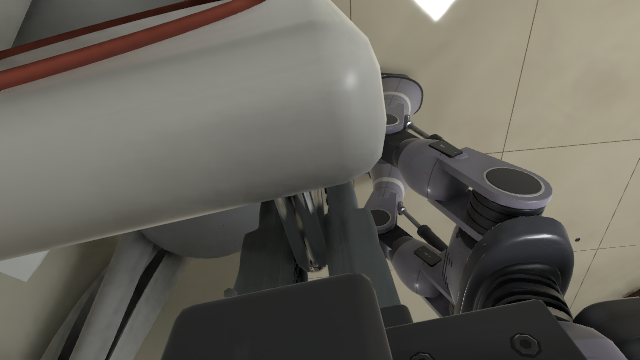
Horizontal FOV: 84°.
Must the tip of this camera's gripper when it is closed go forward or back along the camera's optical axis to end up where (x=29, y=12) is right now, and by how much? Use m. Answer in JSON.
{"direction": "forward", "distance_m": 0.165}

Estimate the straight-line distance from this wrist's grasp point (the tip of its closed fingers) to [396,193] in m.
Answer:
1.017

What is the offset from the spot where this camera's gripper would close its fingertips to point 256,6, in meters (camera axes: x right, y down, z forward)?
(-0.020, -0.076, -0.026)

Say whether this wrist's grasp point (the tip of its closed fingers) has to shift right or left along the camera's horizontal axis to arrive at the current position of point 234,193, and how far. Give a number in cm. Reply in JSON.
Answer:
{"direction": "left", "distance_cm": 1.7}

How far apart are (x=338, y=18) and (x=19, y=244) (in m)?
0.096

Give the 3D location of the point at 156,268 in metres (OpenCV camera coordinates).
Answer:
(-0.410, 0.222, 0.897)

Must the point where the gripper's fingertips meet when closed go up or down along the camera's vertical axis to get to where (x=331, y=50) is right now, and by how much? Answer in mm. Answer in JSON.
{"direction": "up", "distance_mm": 39}

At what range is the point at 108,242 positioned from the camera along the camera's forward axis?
3.370 feet

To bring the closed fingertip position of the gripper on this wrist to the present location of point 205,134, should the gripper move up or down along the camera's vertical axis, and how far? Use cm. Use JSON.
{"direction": "up", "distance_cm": 2.2}

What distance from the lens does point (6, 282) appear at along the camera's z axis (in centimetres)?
78.7

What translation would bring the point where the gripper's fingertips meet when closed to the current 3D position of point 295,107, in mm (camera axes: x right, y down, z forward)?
(-2, -27, -82)

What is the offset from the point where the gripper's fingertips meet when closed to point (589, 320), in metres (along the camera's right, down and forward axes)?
(0.368, 0.178, 0.326)

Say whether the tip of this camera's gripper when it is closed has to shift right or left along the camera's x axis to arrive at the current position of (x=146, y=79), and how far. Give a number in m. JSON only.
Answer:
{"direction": "left", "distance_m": 0.033}

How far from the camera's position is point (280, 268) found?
10.7cm

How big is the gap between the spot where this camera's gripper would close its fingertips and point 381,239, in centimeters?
88.1

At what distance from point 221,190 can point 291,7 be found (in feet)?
0.191

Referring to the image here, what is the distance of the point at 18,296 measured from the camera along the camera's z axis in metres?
0.784

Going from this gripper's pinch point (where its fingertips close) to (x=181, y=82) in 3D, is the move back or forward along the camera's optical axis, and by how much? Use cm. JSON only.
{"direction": "back", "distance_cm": 8.3}

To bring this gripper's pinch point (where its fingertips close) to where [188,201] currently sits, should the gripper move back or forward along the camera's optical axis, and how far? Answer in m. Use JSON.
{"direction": "back", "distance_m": 0.071}

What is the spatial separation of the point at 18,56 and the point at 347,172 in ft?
0.684
